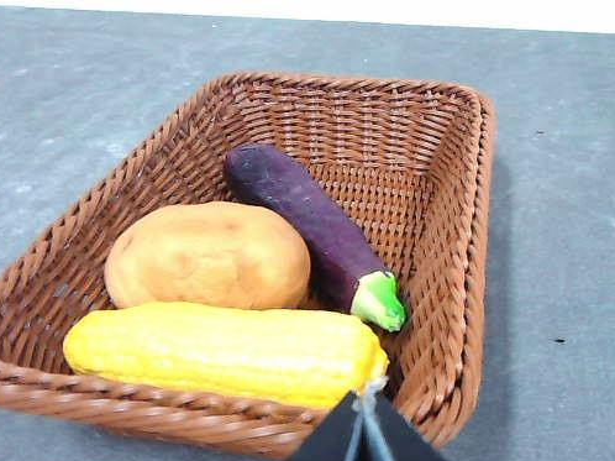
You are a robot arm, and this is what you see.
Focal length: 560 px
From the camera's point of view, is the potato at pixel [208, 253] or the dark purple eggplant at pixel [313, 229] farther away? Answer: Comparing the potato at pixel [208, 253] and the dark purple eggplant at pixel [313, 229], the more distant object is the dark purple eggplant.
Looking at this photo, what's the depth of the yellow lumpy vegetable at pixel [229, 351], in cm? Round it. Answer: Measured from the camera, the yellow lumpy vegetable at pixel [229, 351] is 21 centimeters away.
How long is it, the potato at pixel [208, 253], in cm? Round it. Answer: Based on the photo, the length of the potato at pixel [208, 253] is estimated at 9 centimeters.
